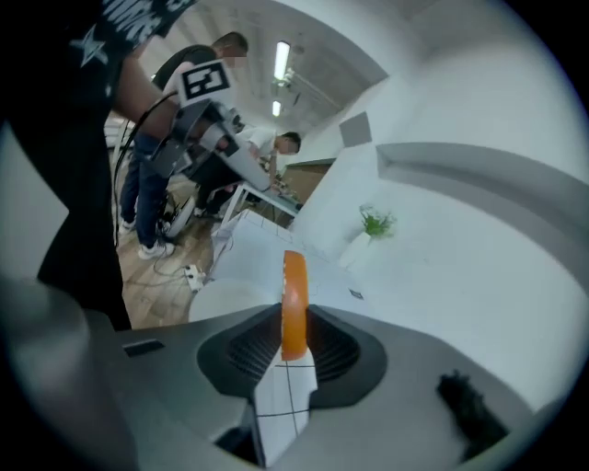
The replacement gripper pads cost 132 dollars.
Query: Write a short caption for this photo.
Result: A gripper holds an orange object in a white room while people stand in the background.
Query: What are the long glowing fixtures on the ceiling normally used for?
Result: Lighting the room
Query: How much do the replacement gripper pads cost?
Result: The replacement gripper pads cost 132 dollars.
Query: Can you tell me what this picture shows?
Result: A wide-angle view from a gripper shows an orange object between its dark fingers, with a white surface, a green plant, and several people in a bright room.
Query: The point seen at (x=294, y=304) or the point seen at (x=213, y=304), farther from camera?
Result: I'd go with the point seen at (x=213, y=304).
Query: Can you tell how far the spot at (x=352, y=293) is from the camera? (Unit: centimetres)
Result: It's about 50.6 cm away.
